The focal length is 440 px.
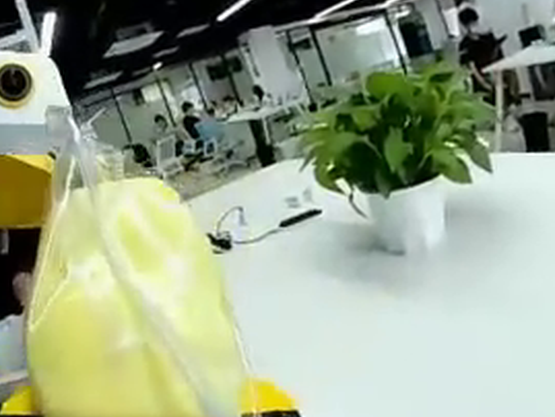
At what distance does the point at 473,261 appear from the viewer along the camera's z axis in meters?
0.68

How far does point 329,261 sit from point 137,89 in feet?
17.37

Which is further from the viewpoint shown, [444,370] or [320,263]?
[320,263]

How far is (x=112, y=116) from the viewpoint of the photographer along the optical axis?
17.681 ft

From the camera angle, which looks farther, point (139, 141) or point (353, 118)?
point (139, 141)

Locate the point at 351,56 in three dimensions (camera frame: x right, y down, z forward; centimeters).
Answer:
(108.8, -199.3, 561.1)

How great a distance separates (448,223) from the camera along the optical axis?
0.84 metres

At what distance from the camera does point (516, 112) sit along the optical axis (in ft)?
12.07

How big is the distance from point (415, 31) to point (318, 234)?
518.7 cm

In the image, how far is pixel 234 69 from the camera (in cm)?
575.6

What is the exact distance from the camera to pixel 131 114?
17.958 ft

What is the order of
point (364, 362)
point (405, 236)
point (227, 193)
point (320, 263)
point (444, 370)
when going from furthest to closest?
1. point (227, 193)
2. point (320, 263)
3. point (405, 236)
4. point (364, 362)
5. point (444, 370)

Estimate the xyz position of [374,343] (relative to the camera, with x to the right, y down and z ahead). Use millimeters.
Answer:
(141, 182, 569)

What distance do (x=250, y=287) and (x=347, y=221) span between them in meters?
0.31

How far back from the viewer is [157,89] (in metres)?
5.55

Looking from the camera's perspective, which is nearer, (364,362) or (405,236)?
(364,362)

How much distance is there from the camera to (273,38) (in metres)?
5.63

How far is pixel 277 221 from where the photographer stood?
1.19m

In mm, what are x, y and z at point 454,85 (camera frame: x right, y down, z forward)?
(320, -199, 694)

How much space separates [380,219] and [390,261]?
3.04 inches

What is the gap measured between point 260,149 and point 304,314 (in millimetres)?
4977

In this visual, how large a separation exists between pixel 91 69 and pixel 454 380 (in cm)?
580.7

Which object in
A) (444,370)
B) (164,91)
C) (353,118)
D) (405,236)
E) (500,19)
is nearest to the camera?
(444,370)
